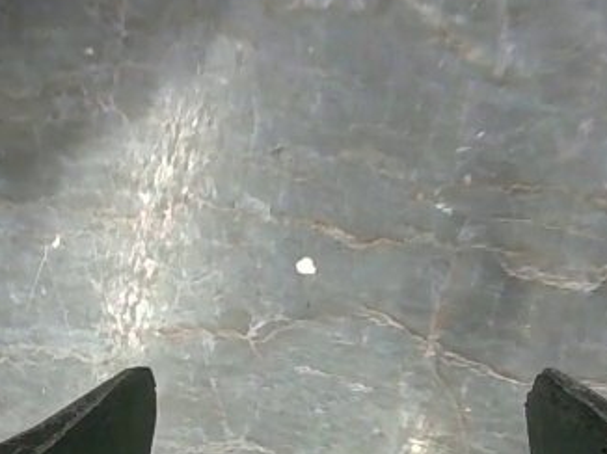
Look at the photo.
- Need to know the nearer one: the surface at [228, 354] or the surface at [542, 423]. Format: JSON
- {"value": "surface at [542, 423]"}
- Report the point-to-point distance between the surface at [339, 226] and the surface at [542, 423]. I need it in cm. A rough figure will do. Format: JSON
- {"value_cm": 15}
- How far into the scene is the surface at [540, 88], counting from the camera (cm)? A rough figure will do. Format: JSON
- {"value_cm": 26}
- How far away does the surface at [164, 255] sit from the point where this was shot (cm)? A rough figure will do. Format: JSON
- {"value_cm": 29}
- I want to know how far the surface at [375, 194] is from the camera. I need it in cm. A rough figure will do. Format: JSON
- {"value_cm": 27}
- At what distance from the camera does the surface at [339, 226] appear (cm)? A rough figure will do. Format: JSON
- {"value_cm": 27}
